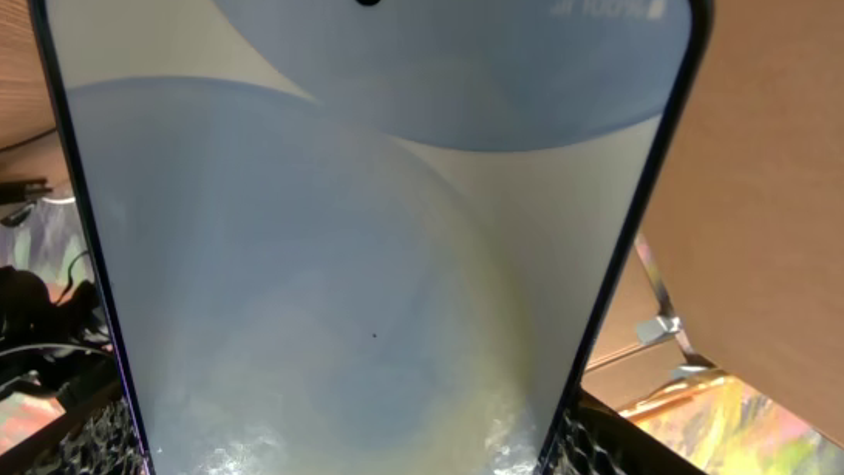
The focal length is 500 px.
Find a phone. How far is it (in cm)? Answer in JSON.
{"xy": [368, 124], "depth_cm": 6.6}
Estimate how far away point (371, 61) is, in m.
0.062
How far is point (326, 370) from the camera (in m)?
0.083
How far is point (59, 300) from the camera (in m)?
0.521
